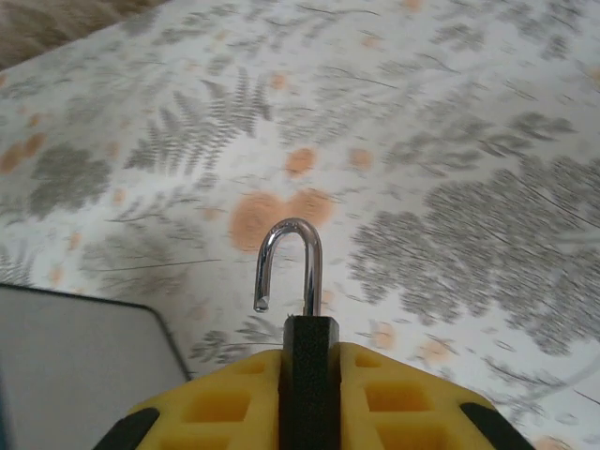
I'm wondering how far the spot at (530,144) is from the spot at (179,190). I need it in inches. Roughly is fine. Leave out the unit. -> 10
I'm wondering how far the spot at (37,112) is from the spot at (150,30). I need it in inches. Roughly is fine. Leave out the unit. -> 7
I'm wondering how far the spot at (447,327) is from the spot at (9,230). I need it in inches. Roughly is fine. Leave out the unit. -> 18
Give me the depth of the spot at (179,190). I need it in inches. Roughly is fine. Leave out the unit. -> 12
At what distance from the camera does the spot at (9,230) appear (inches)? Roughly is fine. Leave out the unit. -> 15
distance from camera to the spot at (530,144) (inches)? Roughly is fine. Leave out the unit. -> 8
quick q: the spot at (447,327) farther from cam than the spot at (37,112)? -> No.
